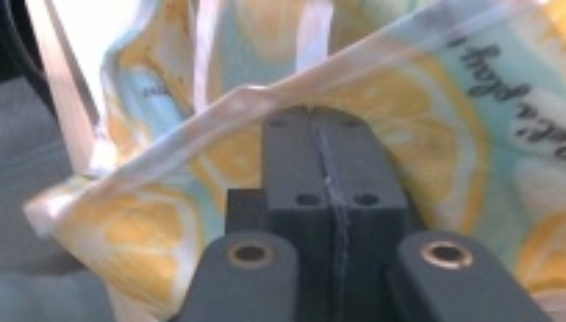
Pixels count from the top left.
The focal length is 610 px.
Quick check: how far is the surface at (509, 123) from the surface at (237, 106)? 2 inches
So which is further, the surface at (387, 165) or the surface at (509, 123)? The surface at (509, 123)
Tell me the distance from the viewpoint to the surface at (481, 126). 5 inches
